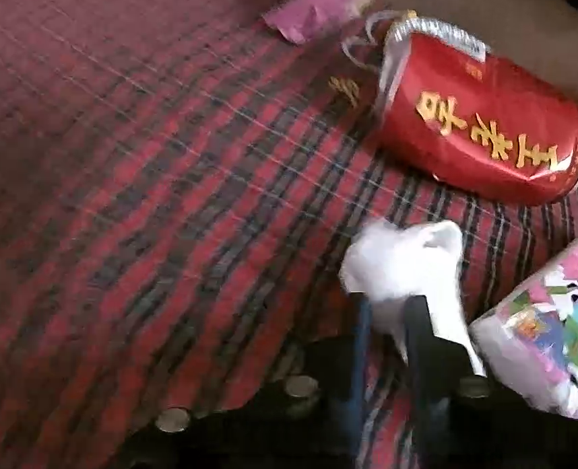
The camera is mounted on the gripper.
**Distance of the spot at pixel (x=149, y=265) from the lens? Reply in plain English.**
In this image, the depth of the spot at pixel (x=149, y=265) is roughly 0.136 metres.

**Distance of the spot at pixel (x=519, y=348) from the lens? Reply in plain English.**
In this image, the depth of the spot at pixel (x=519, y=348) is roughly 0.118 metres.

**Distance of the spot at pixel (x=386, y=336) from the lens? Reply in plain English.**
In this image, the depth of the spot at pixel (x=386, y=336) is roughly 0.138 metres.

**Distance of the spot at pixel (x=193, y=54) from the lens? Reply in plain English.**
In this image, the depth of the spot at pixel (x=193, y=54) is roughly 0.200 metres.

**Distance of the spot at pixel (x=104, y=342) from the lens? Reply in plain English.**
In this image, the depth of the spot at pixel (x=104, y=342) is roughly 0.119 metres.

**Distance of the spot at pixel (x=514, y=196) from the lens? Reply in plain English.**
In this image, the depth of the spot at pixel (x=514, y=196) is roughly 0.170 metres.

